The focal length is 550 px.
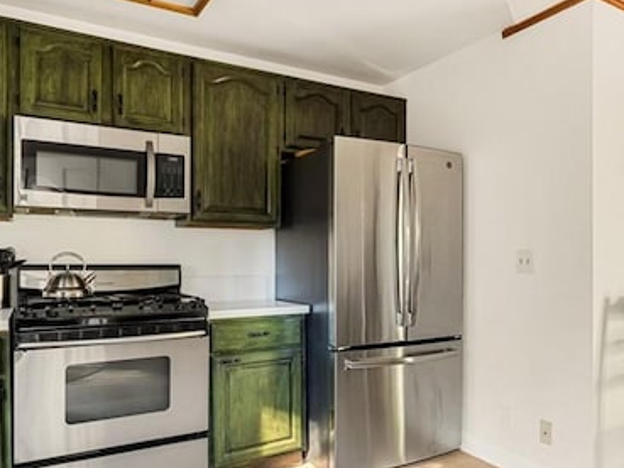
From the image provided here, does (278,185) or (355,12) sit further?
(278,185)

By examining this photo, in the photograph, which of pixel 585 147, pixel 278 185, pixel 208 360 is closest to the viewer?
pixel 585 147

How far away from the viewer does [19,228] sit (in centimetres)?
313

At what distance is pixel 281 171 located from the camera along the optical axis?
3465mm

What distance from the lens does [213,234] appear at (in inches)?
140

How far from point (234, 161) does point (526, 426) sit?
2.22 metres

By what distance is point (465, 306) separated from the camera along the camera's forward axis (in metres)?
3.20

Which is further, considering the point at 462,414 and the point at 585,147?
the point at 462,414

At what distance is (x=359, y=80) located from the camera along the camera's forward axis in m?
3.94

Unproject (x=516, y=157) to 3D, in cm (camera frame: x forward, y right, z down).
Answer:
(285, 111, -41)

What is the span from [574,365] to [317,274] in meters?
1.43

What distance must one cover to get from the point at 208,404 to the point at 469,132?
2111mm

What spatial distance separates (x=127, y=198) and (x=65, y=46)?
2.64 ft

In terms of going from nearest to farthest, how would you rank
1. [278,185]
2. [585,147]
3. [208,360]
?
1. [585,147]
2. [208,360]
3. [278,185]

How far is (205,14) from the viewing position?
2.99 m

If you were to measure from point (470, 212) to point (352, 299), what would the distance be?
93cm

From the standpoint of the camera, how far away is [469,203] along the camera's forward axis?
3.21m

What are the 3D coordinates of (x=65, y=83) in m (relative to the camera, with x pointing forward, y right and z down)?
(2.99, -1.22, -0.75)

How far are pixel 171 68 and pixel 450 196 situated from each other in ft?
5.67

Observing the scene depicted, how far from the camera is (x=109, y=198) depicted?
119 inches

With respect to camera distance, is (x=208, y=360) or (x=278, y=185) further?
(x=278, y=185)

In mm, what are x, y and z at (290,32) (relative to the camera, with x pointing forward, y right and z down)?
(3165, -108, -1133)

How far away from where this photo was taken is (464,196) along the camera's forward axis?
10.6ft
